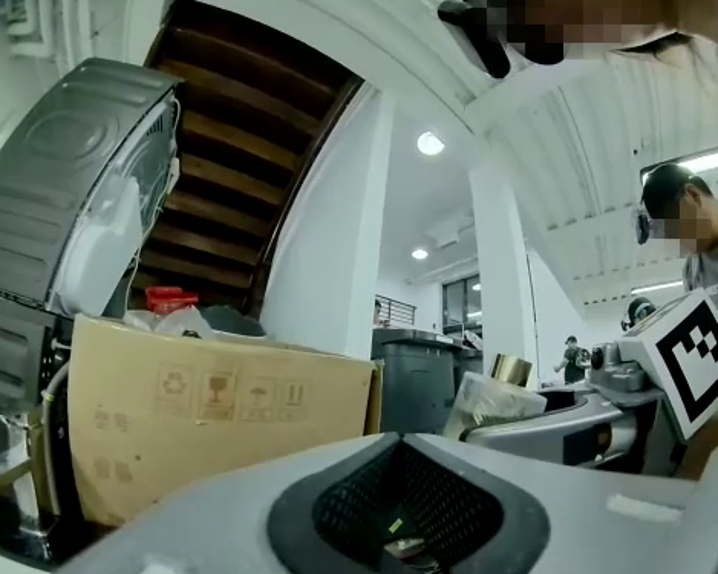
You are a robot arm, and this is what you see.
| estimated depth of the point at (299, 242) | 1.56 m. |
| camera proximity the point at (306, 296) vs the point at (372, 218) | The point at (372, 218). |
| closer to camera (the point at (577, 316) vs the point at (279, 262)) | The point at (279, 262). |
